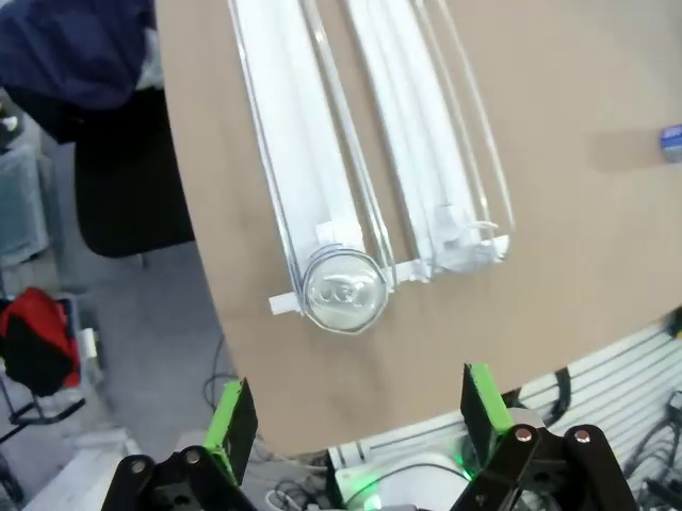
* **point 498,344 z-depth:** 15.4 inches
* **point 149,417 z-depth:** 51.3 inches
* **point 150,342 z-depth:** 50.3 inches
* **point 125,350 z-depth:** 50.1 inches
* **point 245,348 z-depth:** 14.5 inches
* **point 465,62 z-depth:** 14.1 inches
